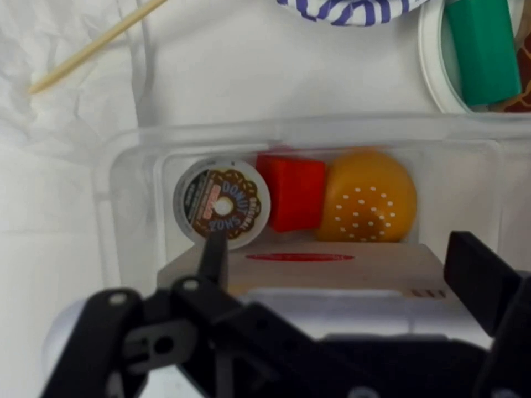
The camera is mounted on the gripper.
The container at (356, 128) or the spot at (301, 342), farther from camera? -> The container at (356, 128)
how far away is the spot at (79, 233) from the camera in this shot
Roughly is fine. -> 25 cm
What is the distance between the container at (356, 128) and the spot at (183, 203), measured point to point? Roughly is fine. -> 12 cm
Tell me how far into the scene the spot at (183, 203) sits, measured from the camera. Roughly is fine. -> 22 cm
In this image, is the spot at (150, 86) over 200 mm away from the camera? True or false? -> True
